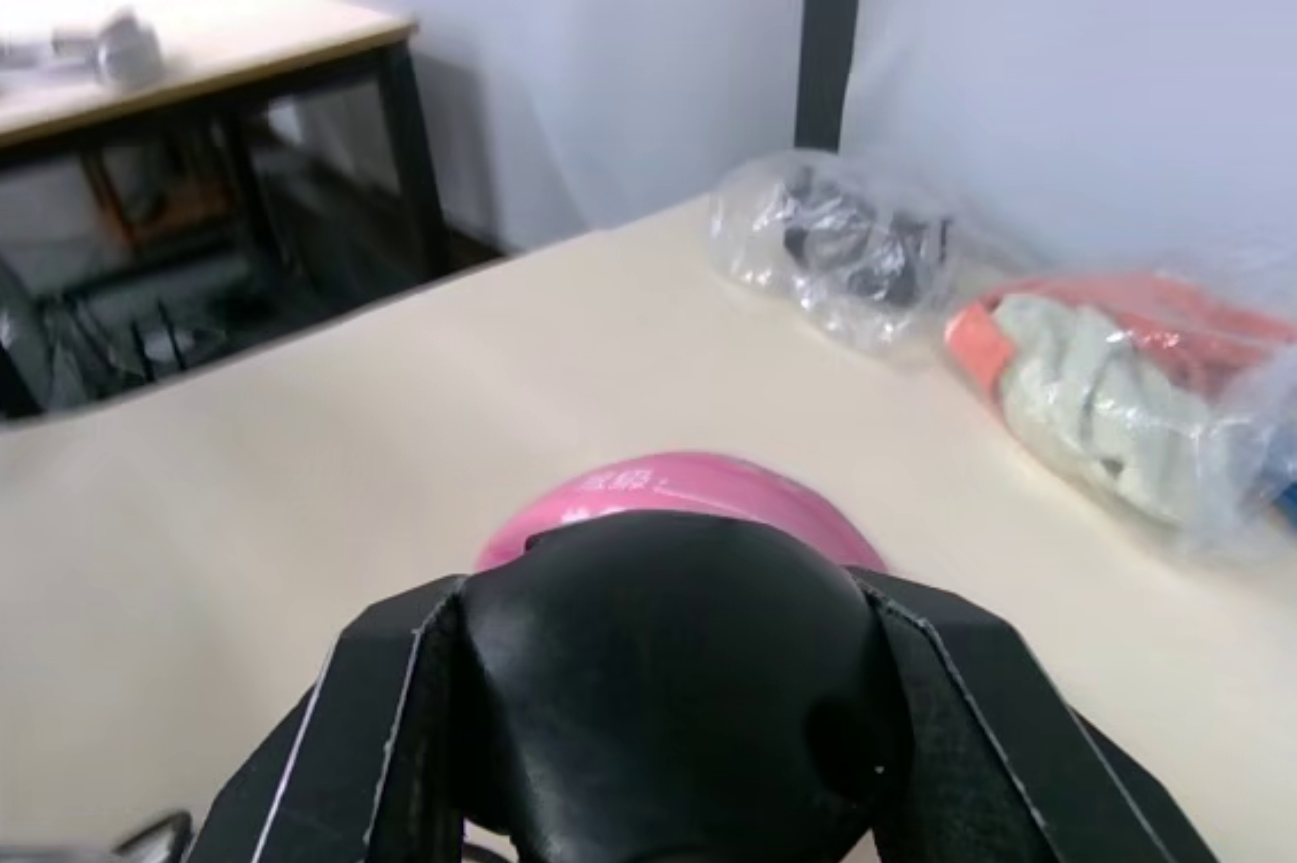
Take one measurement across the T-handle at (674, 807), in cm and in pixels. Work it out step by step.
Physical size ≈ 3.4 cm
Endpoints: (467, 807), (873, 807)
Apparent size = 873 − 467 = 406 px
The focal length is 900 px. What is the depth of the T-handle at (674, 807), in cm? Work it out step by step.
Distance = focal length × physical size / apparent size = 900 × 3.4 / 406 = 7.5 cm
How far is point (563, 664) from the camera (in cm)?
7.6
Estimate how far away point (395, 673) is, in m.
0.071
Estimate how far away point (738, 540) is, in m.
0.086
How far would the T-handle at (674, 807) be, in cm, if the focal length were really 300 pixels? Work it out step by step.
Distance = focal length × physical size / apparent size = 300 × 3.4 / 406 = 2.5 cm
